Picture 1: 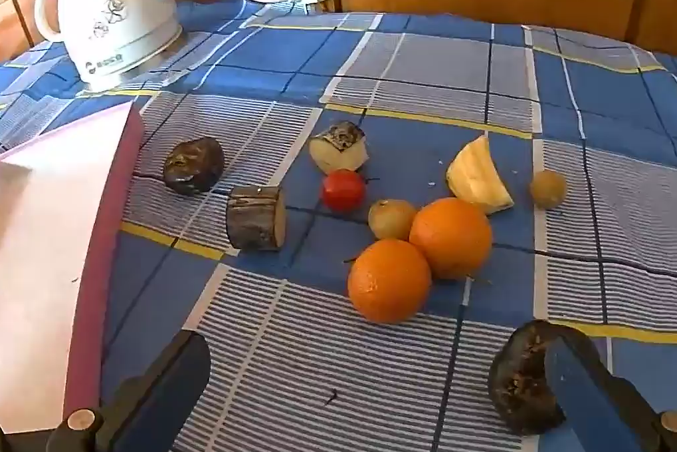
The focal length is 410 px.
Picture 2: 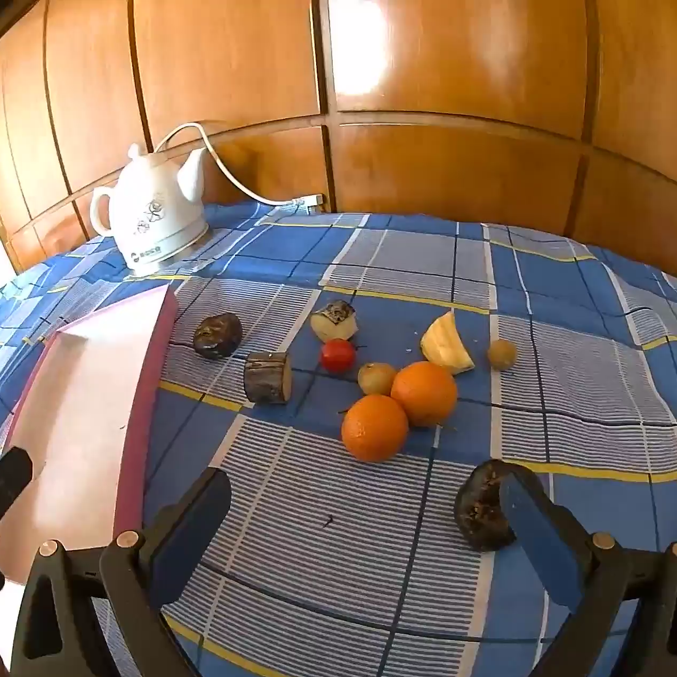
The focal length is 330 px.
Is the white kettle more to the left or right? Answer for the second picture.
Left.
